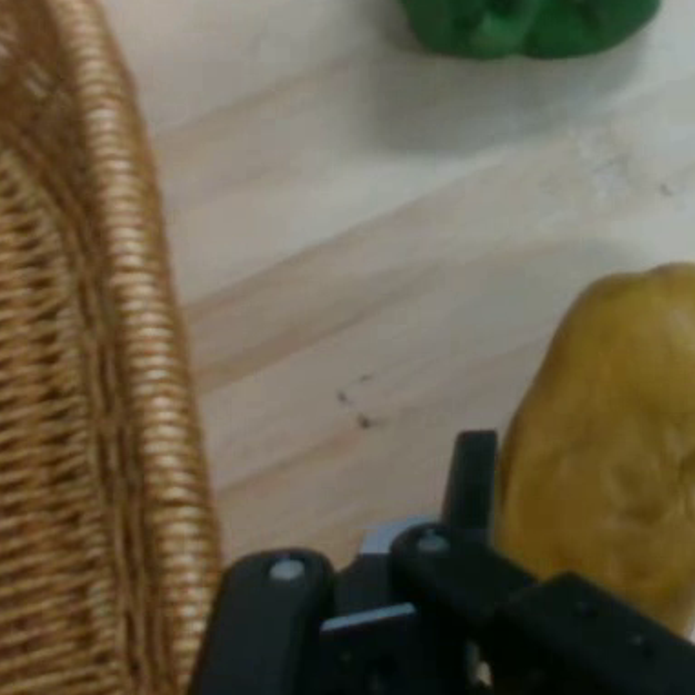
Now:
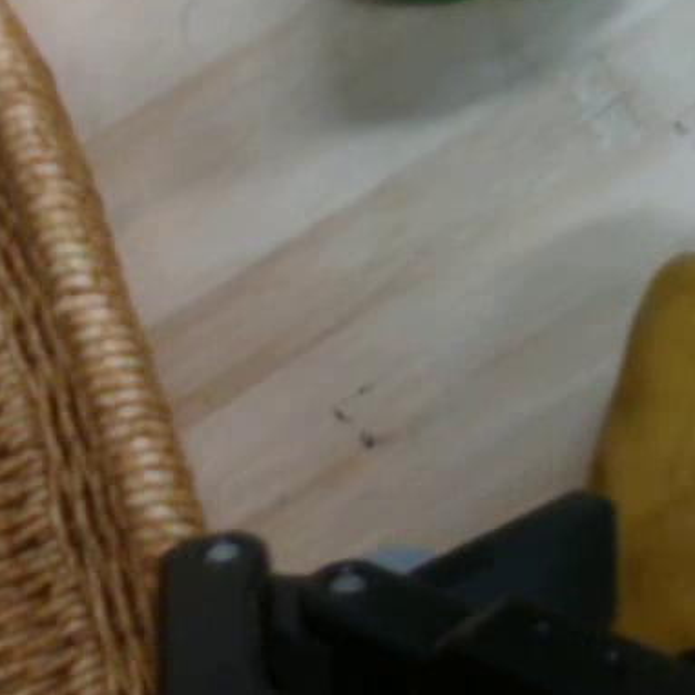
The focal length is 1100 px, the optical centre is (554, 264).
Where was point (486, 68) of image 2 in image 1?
[507, 118]
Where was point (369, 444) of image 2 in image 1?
[364, 424]
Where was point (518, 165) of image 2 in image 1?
[524, 204]
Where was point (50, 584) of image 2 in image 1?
[77, 509]
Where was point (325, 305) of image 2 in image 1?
[343, 302]
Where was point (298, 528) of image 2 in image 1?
[295, 489]
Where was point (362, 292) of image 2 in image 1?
[376, 295]
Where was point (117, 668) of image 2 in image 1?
[125, 588]
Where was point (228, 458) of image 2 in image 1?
[243, 422]
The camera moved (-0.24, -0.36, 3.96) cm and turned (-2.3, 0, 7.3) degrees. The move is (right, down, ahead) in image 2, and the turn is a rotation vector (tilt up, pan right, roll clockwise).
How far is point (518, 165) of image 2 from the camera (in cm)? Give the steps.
Match in image 1: (524, 204)
Lens distortion: small
Without the rotation = (524, 204) rotated by (2.3, 0, -7.3) degrees = (514, 164)
Disparity in x = 514 - 518 = -4 px, too small to triangulate
Depth by eye: about 24.7 cm
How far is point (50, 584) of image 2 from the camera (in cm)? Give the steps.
Match in image 1: (77, 509)
Lens distortion: small
Without the rotation = (77, 509) rotated by (2.3, 0, -7.3) degrees = (113, 521)
Disparity in x = 113 - 50 = 63 px
Pixels from centre = 113 - 554 = -441 px
Depth = (focal length * move right - pixels from centre * move ahead) / disparity = (1100 * (-0.24) - (-441) * 3.96) / 63 = (-264 - (-1746.36)) / 63 = 1482.36 / 63 = 23.5 cm
